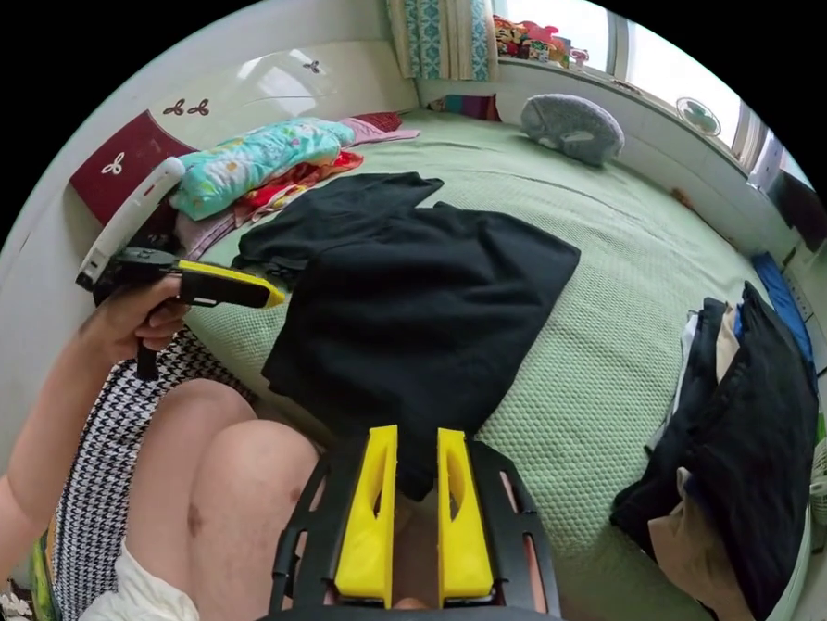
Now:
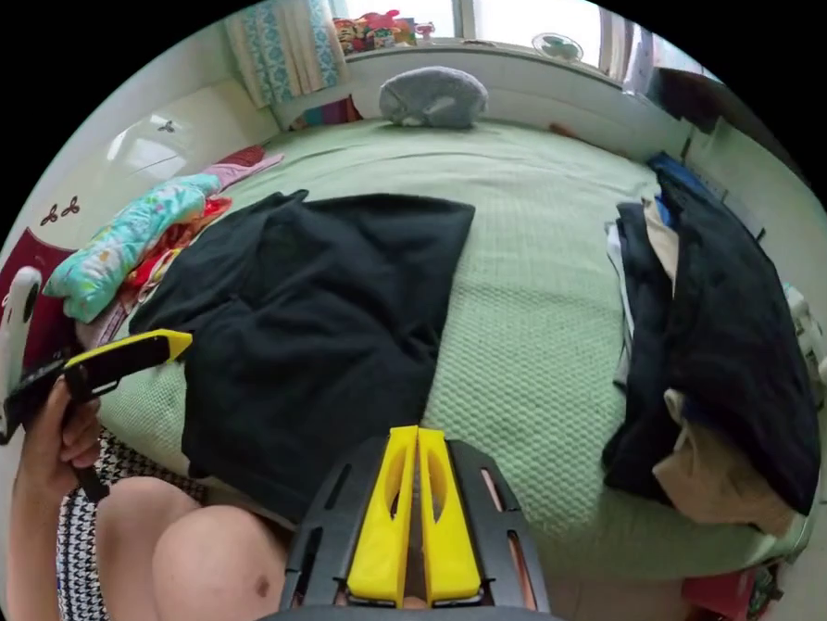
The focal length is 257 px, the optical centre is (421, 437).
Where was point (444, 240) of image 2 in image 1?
[550, 276]
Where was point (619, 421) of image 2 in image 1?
[637, 477]
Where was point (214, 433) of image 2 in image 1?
[304, 363]
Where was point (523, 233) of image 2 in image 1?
[617, 294]
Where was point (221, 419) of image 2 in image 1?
[316, 354]
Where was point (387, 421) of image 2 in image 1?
[465, 409]
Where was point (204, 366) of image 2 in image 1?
[313, 302]
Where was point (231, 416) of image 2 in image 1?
[328, 355]
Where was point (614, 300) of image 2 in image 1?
[670, 382]
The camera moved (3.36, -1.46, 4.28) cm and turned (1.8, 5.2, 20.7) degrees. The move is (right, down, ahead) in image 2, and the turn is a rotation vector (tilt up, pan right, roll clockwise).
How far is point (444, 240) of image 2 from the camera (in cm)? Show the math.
Match in image 1: (550, 276)
Lens distortion: too large to triangulate
Estimated depth ≈ 21.9 cm
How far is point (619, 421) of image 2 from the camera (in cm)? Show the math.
Match in image 1: (637, 477)
Lens distortion: too large to triangulate
Estimated depth ≈ 16.9 cm
